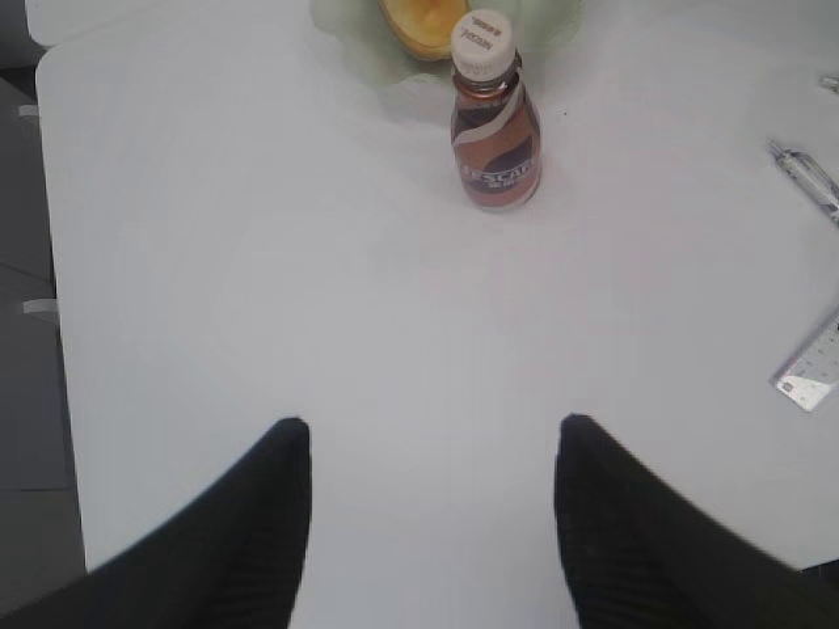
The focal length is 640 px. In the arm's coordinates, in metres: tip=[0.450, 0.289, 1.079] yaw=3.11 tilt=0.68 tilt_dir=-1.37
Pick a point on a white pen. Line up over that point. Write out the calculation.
White pen: pixel (802, 169)
Spot straight below the gripper: (513, 479)
Gap right in the picture ≈ 0.198 m
Gap up in the picture ≈ 0.201 m
Picture right, in the arm's axes = (cos(yaw), sin(yaw)) = (cos(3.11), sin(3.11)) = (-1.000, 0.032)
Picture up, in the arm's axes = (-sin(yaw), cos(yaw)) = (-0.032, -1.000)
Move = gap right × picture right + gap up × picture up = 0.198 × (-1.000, 0.032) + 0.201 × (-0.032, -1.000) = (-0.204, -0.195) m
Target = tip + move = (0.450, 0.289) + (-0.204, -0.195) = (0.246, 0.094) m
Length of the move = √((-0.204)² + (-0.195)²) = 0.282 m
Lined up before moving (within 0.02 m)? 0.282 ≥ 0.02, so no
